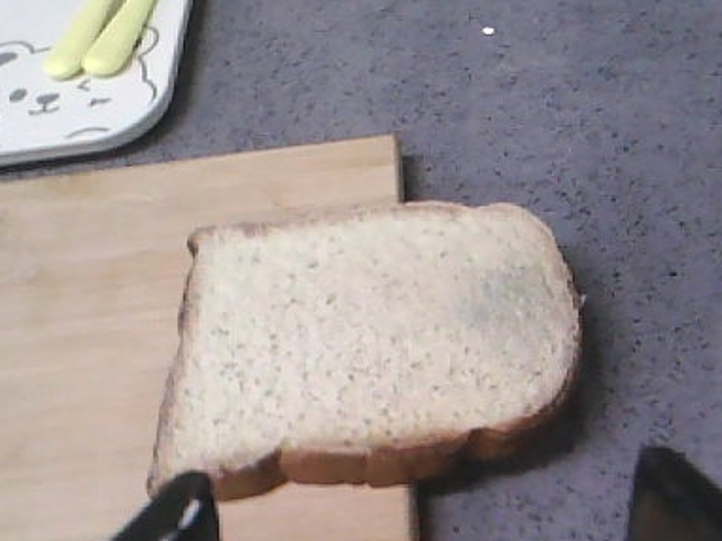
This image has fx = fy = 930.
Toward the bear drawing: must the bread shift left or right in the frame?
left
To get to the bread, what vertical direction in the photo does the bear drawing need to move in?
down
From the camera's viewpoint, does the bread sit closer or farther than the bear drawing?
closer
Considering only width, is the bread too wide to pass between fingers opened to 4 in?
yes
